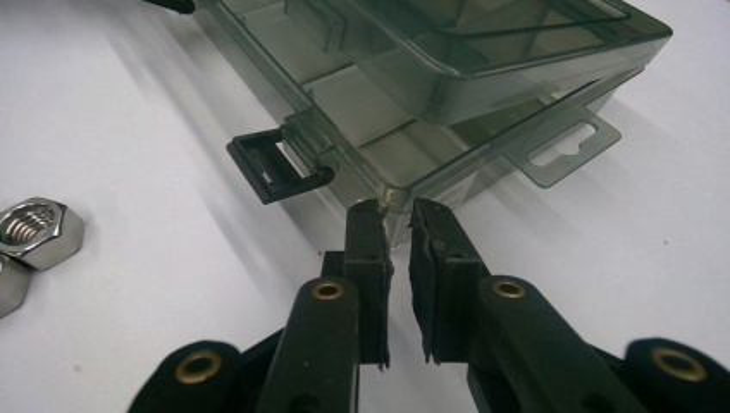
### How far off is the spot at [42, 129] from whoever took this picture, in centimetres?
Approximately 15.8 cm.

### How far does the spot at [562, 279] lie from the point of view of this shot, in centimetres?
About 13.5 cm.

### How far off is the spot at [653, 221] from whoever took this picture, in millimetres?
Its depth is about 151 mm.

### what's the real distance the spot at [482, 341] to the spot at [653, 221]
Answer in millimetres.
approx 128 mm

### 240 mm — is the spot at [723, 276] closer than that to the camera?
yep

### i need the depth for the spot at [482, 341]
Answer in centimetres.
6.9 cm from the camera.

